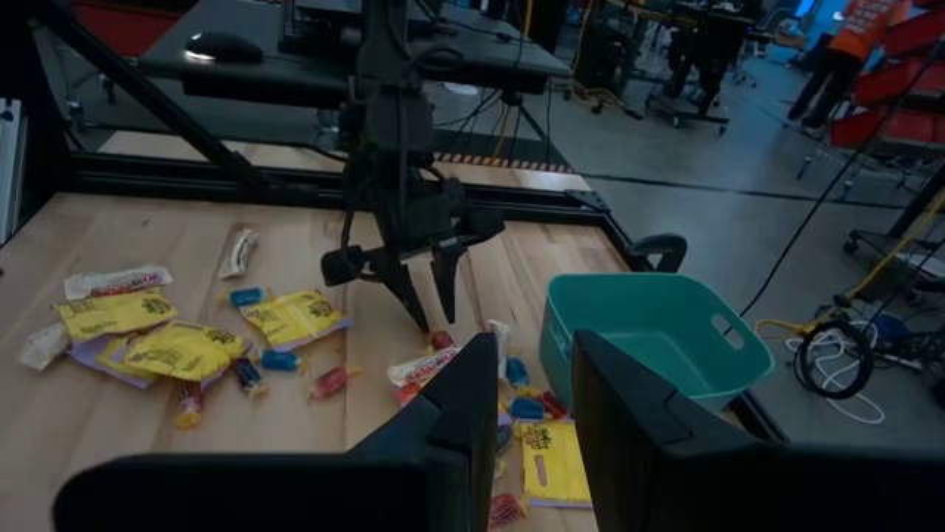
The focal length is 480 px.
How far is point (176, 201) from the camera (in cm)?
59.2
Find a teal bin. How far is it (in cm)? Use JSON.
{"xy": [657, 312], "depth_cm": 55.4}
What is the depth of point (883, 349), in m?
2.073
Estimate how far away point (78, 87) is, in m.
2.598
